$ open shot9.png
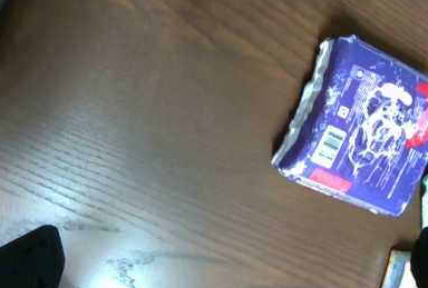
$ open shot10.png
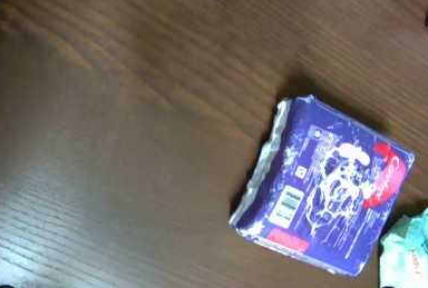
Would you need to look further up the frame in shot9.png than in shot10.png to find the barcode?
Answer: yes
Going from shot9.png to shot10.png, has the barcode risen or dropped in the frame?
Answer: dropped
